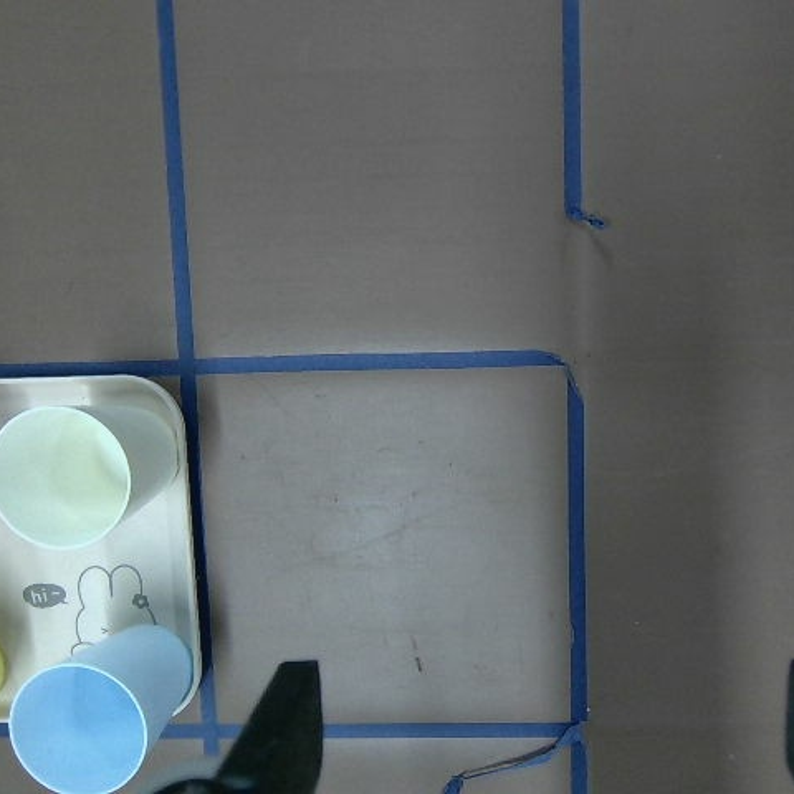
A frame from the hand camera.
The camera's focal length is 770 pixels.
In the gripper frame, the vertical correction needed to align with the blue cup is 17.0 centimeters down.
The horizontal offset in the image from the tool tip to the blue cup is 26.6 centimeters to the left.
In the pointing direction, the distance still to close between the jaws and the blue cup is 28.5 centimeters.
